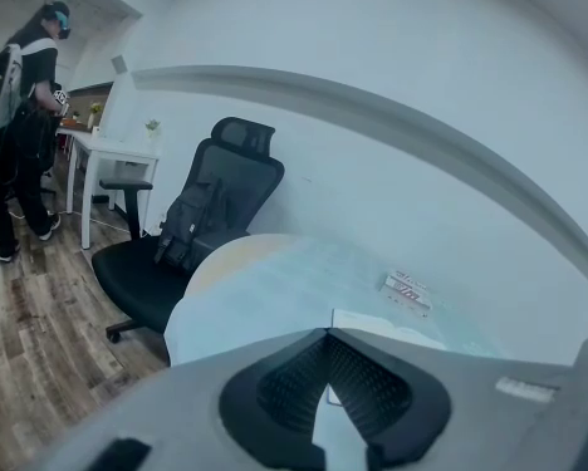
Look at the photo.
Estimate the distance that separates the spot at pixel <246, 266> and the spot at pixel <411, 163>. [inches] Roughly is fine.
35 in
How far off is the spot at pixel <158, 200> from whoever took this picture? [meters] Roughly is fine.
1.46 m
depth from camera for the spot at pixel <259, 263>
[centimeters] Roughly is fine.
45 cm
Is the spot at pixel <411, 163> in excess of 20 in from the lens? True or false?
true
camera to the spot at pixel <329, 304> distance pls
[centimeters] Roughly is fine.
39 cm
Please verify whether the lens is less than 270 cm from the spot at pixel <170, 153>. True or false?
true
